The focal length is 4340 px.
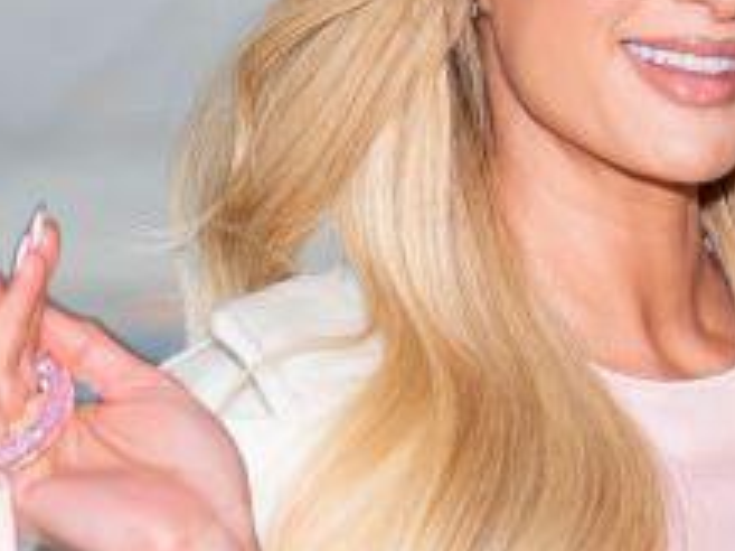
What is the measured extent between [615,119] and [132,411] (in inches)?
19.6

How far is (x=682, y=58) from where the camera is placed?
9.37 feet

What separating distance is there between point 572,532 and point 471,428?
103 mm

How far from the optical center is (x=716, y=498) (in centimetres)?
286

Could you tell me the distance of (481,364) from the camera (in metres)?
2.83

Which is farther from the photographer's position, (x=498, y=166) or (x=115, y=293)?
(x=115, y=293)

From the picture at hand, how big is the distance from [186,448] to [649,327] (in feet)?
1.93

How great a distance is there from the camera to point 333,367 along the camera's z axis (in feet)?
9.17

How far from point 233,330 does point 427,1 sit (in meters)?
0.28

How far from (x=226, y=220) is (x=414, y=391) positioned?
0.95 ft

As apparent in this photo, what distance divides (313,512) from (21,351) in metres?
0.30

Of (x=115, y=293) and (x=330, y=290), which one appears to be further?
(x=115, y=293)

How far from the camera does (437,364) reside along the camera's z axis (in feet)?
9.23

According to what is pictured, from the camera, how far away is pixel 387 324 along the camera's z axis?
2841 millimetres

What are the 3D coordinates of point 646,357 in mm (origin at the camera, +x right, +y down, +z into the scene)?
(190, 56, 2963)

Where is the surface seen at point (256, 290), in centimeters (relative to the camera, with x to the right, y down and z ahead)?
(-8, 1, 299)

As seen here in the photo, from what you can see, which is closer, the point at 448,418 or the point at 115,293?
the point at 448,418

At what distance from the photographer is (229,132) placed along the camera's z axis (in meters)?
3.04

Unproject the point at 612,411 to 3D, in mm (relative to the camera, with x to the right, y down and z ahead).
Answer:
(161, 89, 2848)

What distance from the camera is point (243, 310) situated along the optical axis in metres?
2.83

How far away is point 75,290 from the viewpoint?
1245cm
